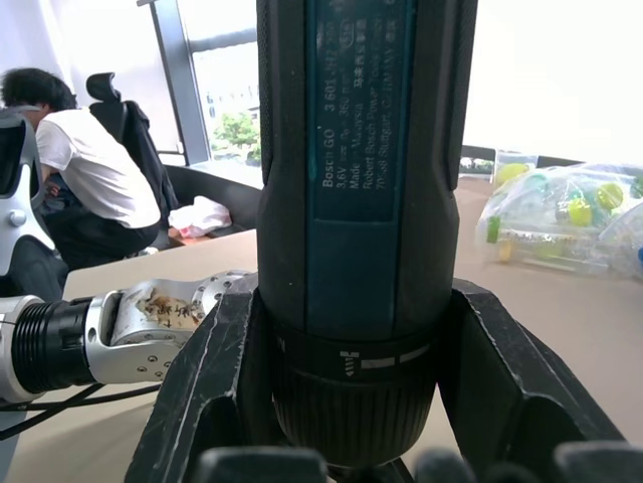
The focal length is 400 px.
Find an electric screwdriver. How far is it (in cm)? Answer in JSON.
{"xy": [365, 77], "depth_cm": 5.8}
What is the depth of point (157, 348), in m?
0.246
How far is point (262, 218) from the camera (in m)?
0.070
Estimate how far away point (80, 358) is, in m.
0.244
